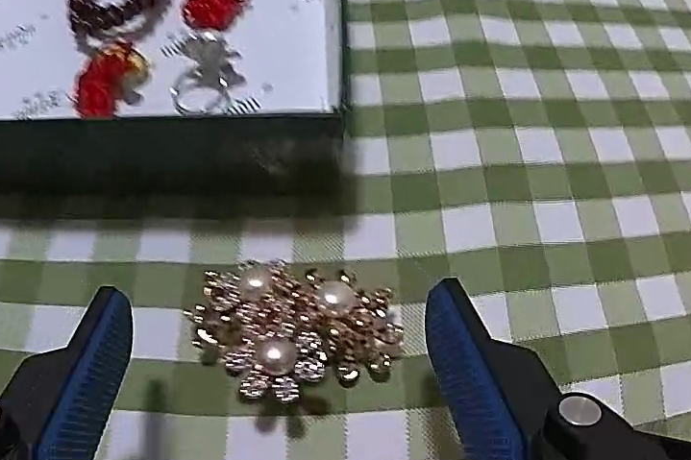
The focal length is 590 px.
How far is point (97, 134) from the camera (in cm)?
14.9
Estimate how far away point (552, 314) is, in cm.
14.1
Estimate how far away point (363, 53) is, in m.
0.209
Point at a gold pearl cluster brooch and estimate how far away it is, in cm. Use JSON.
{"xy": [274, 327], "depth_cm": 13.1}
